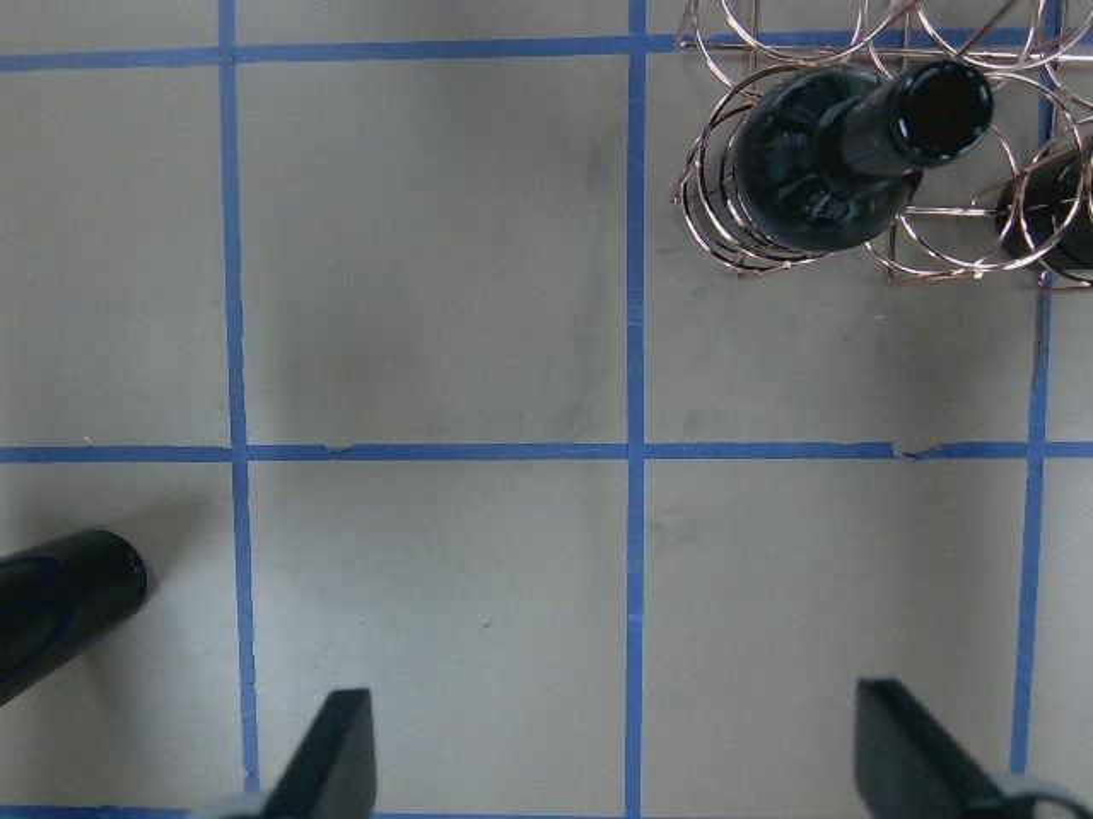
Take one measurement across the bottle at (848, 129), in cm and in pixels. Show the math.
True size: about 6.2 cm
Edge pixels: (797, 75), (911, 195)
Size in the image = sqrt((911 - 797)^2 + (195 - 75)^2) = 166 px
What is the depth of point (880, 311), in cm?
46.4
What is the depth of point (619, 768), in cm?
49.5
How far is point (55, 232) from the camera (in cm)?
47.9
